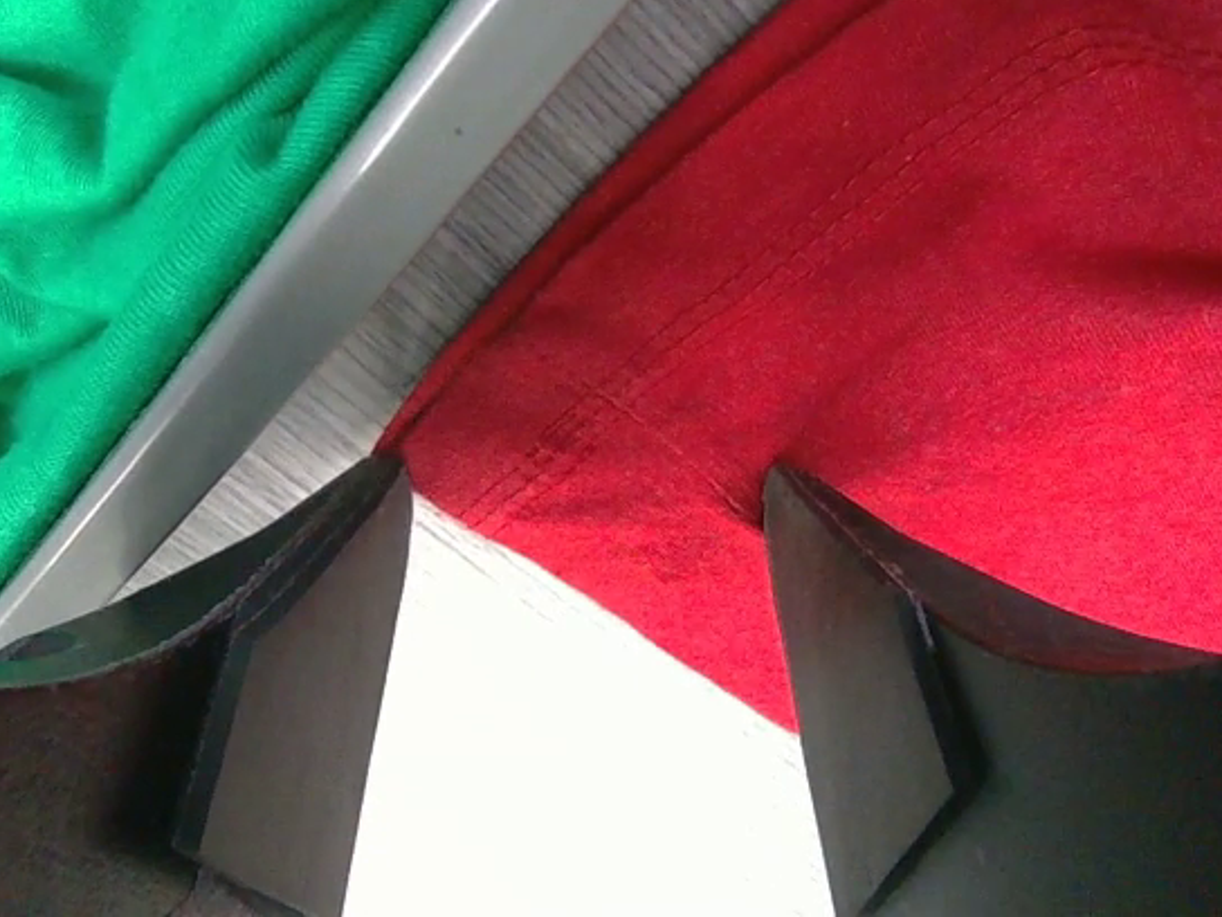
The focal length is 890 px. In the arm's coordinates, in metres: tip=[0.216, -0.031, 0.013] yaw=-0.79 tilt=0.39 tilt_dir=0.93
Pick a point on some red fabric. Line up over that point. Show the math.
Red fabric: pixel (969, 252)
Going straight down, the gripper lands at: (584, 490)
Error right in the picture ≈ 0.057 m
Error up in the picture ≈ 0.043 m
Picture right, in the arm's axes = (cos(yaw), sin(yaw)) = (cos(-0.79), sin(-0.79)) = (0.704, -0.710)
Picture up, in the arm's axes = (-sin(yaw), cos(yaw)) = (0.710, 0.704)
Move = error right × picture right + error up × picture up = 0.057 × (0.704, -0.710) + 0.043 × (0.710, 0.704) = (0.071, -0.010) m
Target = tip + move = (0.216, -0.031) + (0.071, -0.010) = (0.287, -0.041) m
Length of the move = √(0.071² + (-0.010)²) = 0.072 m
Lined up already (within 0.02 m)? 0.072 ≥ 0.02, so no
